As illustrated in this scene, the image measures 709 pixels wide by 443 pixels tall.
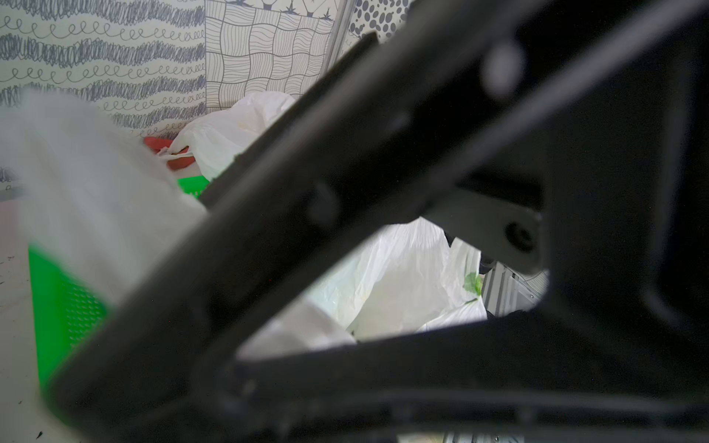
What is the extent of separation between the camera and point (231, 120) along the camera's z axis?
461 millimetres

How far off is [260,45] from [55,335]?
58.0 cm

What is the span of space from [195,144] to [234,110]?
109 millimetres

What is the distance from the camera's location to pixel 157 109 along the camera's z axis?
1.576ft

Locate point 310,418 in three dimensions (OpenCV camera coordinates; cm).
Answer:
(-0.6, 2.9, 3.7)

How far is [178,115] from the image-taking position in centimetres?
51.8

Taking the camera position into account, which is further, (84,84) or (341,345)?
(84,84)

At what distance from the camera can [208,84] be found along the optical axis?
0.53 m

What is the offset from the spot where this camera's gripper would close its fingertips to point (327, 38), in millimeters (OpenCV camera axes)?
(-64, -531, 627)

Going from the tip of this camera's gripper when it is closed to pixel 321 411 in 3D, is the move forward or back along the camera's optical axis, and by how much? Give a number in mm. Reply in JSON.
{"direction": "back", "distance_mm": 58}

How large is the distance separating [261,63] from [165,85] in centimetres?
22.1

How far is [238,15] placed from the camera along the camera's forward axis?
49.1 centimetres

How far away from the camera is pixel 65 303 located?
25.4 cm

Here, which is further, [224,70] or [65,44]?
[224,70]

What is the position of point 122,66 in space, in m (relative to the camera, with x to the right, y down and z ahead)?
(-0.364, -0.223, 0.398)

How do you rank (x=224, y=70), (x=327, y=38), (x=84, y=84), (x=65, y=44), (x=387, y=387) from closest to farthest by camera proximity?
(x=387, y=387) < (x=65, y=44) < (x=84, y=84) < (x=224, y=70) < (x=327, y=38)

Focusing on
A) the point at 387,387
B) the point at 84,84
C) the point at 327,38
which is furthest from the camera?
the point at 327,38

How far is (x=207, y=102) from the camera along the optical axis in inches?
21.68

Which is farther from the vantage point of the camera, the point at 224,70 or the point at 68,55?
the point at 224,70

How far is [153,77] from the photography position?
44.1 centimetres

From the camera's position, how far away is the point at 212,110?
1.879 ft

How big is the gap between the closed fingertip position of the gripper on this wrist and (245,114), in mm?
492

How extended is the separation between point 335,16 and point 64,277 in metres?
0.77

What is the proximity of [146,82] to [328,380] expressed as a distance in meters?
0.59

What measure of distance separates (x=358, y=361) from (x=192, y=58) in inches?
23.85

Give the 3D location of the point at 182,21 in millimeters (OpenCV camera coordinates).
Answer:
(-286, -310, 425)
